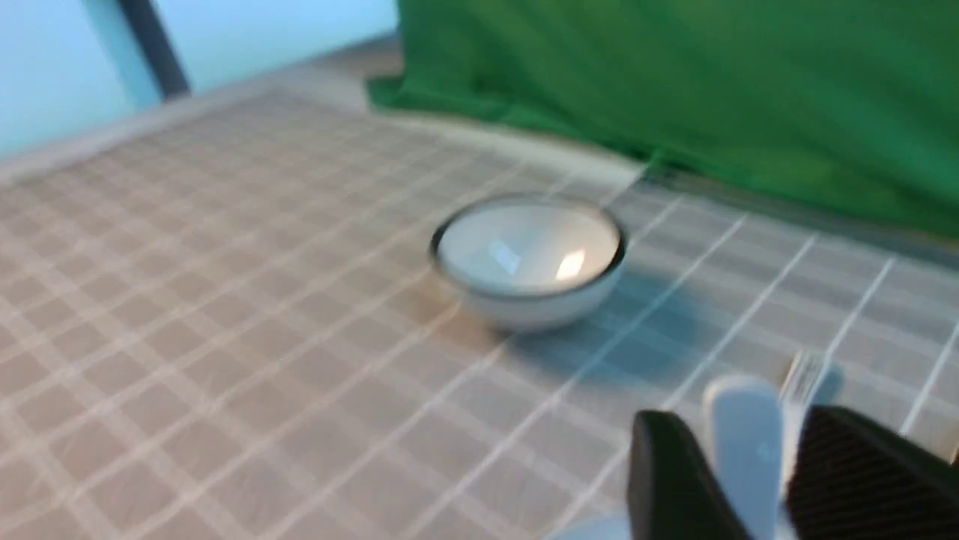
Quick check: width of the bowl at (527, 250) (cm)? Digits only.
10.3
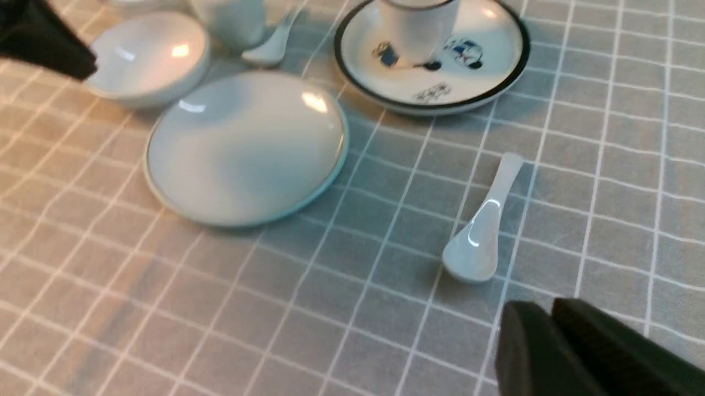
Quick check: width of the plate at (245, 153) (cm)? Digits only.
17.5
